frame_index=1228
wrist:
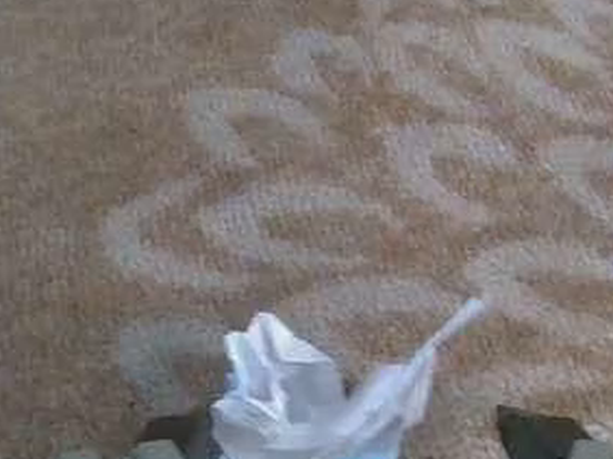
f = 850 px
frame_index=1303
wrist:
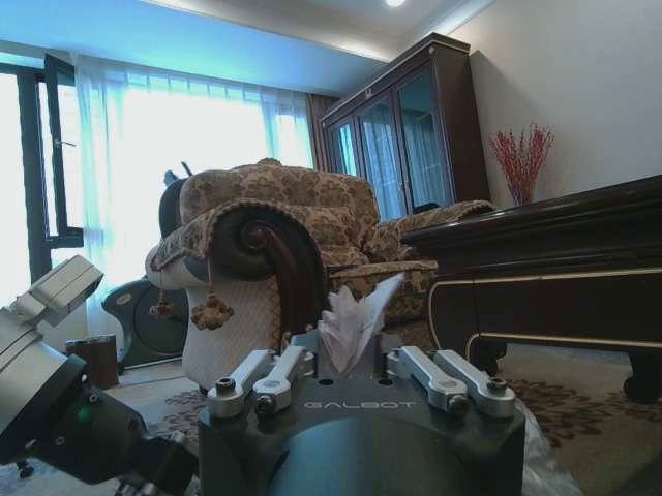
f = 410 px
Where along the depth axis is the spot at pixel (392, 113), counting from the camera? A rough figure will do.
Depth: 3.38 m.
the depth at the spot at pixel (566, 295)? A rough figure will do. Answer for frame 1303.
I'd say 0.58 m.
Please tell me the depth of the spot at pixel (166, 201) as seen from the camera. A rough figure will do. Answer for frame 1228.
Approximately 0.29 m.
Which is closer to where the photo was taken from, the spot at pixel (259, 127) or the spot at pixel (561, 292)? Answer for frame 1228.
The spot at pixel (561, 292), I think.
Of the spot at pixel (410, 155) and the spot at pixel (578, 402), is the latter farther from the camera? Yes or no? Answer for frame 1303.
No
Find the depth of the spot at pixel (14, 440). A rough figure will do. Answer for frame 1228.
Depth: 0.24 m.
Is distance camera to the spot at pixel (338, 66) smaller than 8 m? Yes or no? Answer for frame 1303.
Yes
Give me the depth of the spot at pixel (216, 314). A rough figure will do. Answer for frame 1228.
Approximately 0.26 m.
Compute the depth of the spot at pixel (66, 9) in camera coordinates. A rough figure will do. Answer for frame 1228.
The depth is 0.35 m.
